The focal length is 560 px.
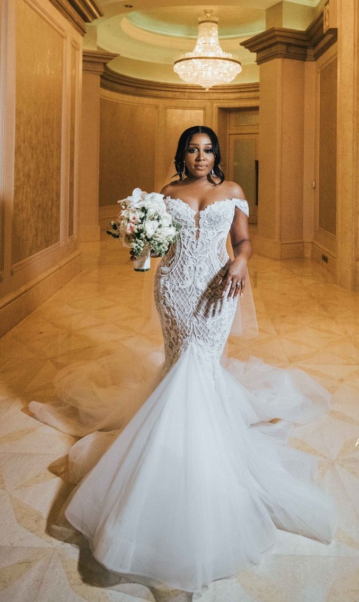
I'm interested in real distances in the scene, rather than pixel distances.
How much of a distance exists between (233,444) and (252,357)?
79.3 inches

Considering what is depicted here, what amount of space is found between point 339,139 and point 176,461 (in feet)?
20.3

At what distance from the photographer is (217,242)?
270 centimetres

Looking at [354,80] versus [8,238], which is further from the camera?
[354,80]

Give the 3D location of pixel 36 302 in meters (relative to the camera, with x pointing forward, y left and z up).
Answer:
(6.50, 1.66, -0.01)

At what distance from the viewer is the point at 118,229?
2490 millimetres

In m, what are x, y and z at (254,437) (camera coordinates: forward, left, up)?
(2.89, -0.39, -0.71)

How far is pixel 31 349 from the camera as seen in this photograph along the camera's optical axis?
4.91 meters

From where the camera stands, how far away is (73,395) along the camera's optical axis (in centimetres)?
363

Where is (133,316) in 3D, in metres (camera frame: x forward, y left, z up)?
(6.09, 0.50, -0.17)

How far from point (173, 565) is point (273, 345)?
328 centimetres

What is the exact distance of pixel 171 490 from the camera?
213cm

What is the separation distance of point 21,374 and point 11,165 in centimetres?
223

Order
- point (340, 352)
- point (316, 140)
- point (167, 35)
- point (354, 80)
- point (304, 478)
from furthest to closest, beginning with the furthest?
1. point (167, 35)
2. point (316, 140)
3. point (354, 80)
4. point (340, 352)
5. point (304, 478)

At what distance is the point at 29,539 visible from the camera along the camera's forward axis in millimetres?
2219

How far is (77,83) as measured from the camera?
8.29m

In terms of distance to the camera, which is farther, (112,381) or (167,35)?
(167,35)

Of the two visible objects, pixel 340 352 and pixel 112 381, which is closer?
pixel 112 381

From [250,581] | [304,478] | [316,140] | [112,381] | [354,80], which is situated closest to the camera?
[250,581]

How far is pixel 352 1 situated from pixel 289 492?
255 inches

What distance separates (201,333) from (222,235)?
19.3 inches

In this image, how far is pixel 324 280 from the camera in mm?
8180

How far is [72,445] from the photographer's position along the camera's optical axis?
3.10m
